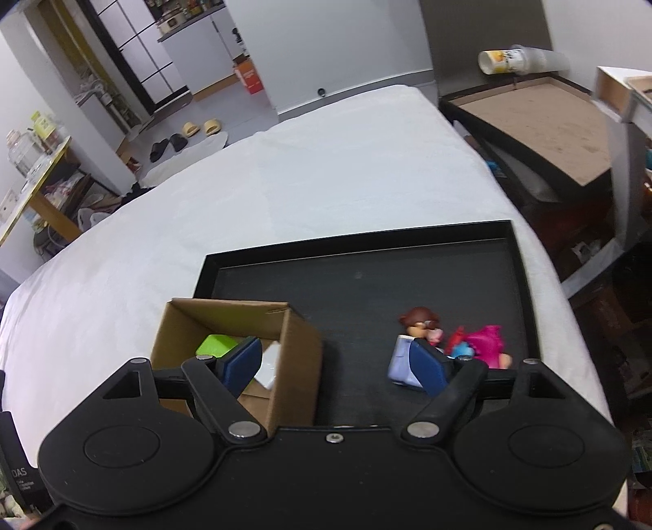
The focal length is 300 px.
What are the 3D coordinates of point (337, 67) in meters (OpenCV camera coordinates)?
(0.007, -1.009, 1.217)

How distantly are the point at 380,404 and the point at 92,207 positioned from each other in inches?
63.74

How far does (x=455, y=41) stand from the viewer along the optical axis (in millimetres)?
469

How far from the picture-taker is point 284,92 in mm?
1353

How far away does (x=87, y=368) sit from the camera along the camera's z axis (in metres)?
0.377

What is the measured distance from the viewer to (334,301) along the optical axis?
1.095 ft

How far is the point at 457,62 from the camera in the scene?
502 mm

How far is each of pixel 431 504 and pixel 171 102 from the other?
124.00 inches

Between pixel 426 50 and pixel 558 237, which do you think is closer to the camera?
pixel 558 237

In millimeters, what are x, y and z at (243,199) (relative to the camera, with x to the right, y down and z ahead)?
(-151, -124, 469)

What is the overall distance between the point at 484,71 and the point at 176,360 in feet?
2.547

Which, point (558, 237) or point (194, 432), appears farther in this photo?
point (558, 237)

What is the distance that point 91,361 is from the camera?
0.382m

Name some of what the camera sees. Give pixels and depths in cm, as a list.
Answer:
- pink toy (485, 341): 25.2 cm
- box (294, 359): 24.7 cm
- brown liner (542, 118): 40.6 cm
- green block (214, 345): 29.8 cm

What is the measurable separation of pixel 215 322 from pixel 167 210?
0.356 m

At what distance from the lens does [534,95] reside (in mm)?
451

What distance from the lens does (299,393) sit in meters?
0.248
